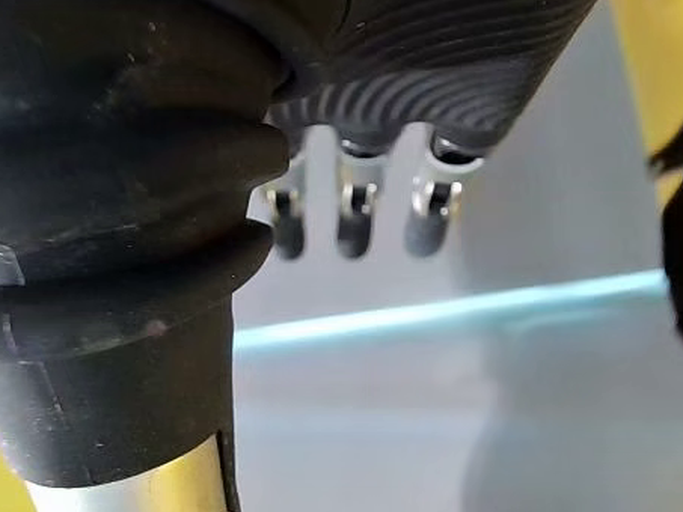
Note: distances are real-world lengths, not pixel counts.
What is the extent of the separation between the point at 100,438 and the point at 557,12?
96 millimetres

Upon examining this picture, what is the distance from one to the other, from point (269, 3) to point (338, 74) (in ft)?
0.108

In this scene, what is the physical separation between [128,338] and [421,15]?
0.063 metres

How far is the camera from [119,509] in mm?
67

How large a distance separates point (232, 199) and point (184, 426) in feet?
0.122

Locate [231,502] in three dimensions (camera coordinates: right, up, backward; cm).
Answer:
(-2.1, -4.8, -8.3)

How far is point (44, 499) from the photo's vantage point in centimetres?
6.6

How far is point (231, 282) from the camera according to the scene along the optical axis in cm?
6.7

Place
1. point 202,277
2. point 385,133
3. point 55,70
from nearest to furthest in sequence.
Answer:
point 55,70
point 202,277
point 385,133

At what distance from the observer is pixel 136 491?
6.7cm

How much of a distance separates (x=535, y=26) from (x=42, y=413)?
0.096 metres

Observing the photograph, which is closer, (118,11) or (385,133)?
(118,11)

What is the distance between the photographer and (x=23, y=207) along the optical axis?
44 mm

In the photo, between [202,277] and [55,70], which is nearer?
[55,70]

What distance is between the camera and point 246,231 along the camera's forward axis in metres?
0.071

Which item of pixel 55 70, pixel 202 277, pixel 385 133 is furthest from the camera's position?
pixel 385 133

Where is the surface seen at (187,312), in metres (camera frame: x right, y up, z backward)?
(-0.021, -0.008, -0.060)

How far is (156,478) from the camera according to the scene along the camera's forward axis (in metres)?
0.068

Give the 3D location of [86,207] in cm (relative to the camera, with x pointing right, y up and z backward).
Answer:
(-2.7, 0.5, -4.6)

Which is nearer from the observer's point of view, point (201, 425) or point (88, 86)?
point (88, 86)

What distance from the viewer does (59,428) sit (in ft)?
0.197

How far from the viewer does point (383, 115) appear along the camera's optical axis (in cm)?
10.3

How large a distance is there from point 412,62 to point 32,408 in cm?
8.2
